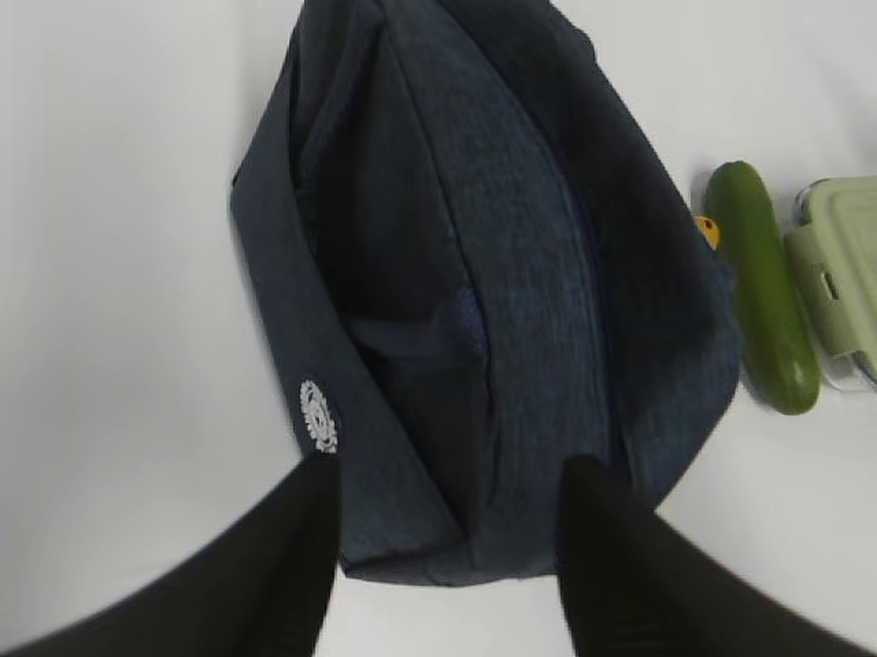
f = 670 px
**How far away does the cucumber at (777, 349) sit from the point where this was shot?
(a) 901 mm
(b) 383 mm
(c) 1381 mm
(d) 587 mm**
(b) 383 mm

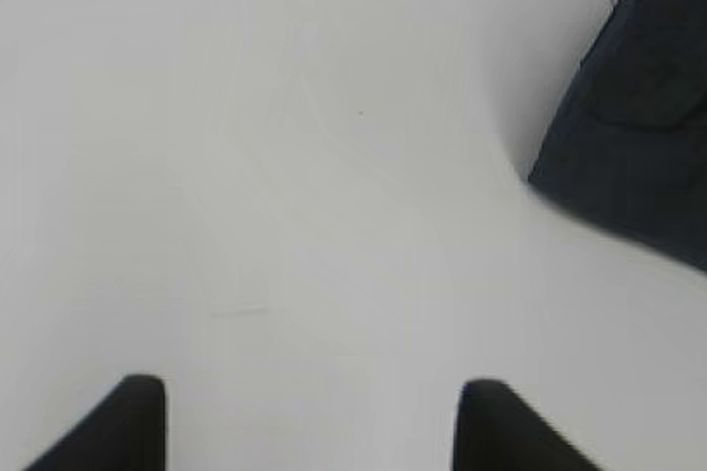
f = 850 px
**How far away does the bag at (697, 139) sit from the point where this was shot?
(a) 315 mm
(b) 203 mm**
(a) 315 mm

